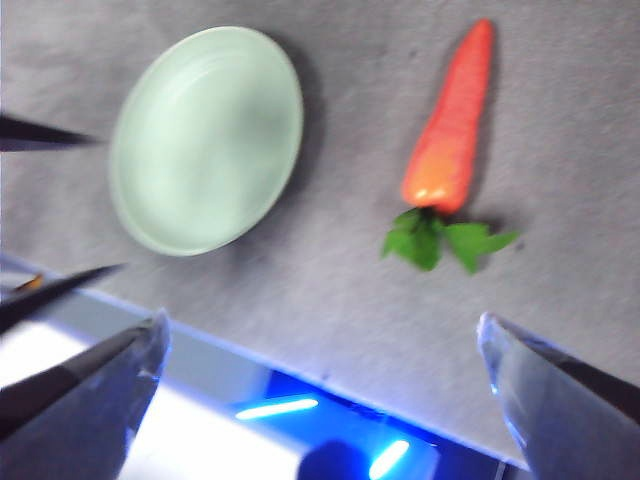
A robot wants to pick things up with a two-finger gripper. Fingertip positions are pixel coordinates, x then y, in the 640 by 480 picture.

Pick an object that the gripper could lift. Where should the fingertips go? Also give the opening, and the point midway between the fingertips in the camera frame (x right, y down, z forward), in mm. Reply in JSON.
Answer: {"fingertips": [[413, 134], [496, 152]], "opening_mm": 59, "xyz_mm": [86, -66, 311]}

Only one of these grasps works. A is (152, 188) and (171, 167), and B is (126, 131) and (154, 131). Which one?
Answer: B

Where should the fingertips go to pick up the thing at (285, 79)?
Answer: [[278, 135], [329, 145]]

